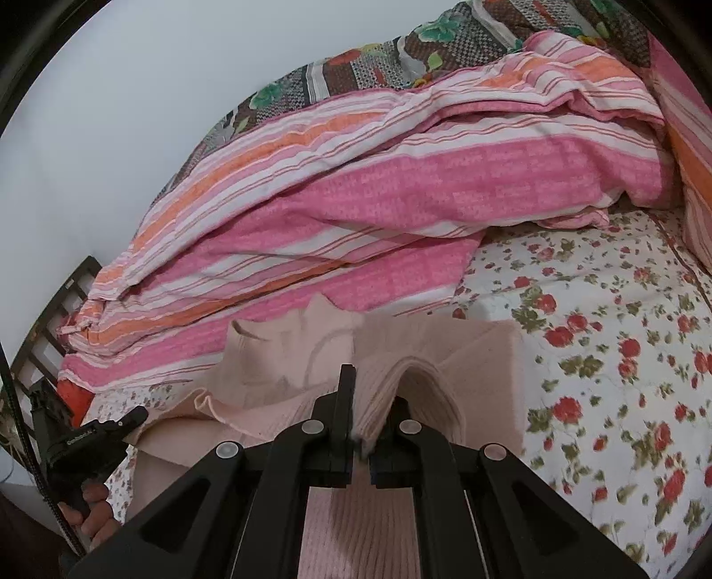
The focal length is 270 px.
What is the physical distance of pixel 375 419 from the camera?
0.08m

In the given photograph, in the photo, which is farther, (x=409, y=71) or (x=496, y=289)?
(x=409, y=71)

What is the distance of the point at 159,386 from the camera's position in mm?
357

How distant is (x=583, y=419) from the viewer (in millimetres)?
118

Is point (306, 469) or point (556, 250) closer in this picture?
point (306, 469)

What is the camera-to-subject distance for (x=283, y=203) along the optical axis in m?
0.25

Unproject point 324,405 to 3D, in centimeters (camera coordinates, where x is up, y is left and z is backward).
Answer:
(-3.6, 1.3, -9.3)

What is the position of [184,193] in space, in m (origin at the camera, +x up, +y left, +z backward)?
(0.156, 0.251, -0.307)

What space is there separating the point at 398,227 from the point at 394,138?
0.284 feet

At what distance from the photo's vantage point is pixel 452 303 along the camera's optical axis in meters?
0.24

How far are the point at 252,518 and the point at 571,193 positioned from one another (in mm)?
308

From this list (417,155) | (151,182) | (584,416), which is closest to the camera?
(584,416)

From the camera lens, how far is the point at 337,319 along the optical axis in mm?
266

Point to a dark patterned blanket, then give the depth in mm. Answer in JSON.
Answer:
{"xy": [312, 85], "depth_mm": 290}

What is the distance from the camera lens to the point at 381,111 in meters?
0.24

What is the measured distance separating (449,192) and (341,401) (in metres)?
0.20

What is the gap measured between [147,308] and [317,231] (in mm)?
360

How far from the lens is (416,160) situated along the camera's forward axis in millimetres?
216
